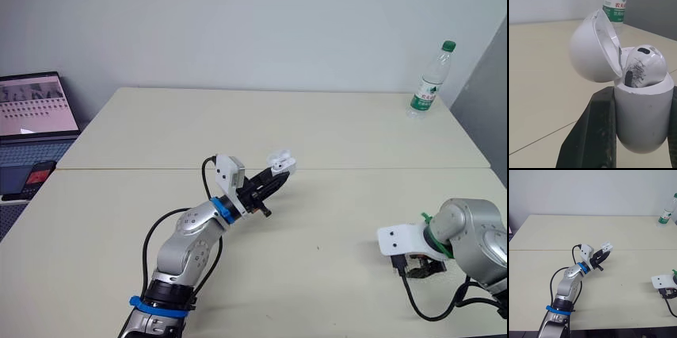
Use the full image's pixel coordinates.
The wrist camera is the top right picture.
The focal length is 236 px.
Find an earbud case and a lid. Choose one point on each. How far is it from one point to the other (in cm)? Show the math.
Earbud case: at (642, 122), depth: about 7.7 cm
Lid: at (589, 47), depth: about 7.3 cm
Difference in the image plane: about 2.9 cm
Depth difference = 7.7 - 7.3 = 0.4 cm
Distance = sqrt(difference in the image plane^2 + depth difference^2) = sqrt(2.9^2 + 0.4^2) = 2.9 cm
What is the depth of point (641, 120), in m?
0.077
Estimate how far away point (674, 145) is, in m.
0.076
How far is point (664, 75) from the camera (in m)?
0.078
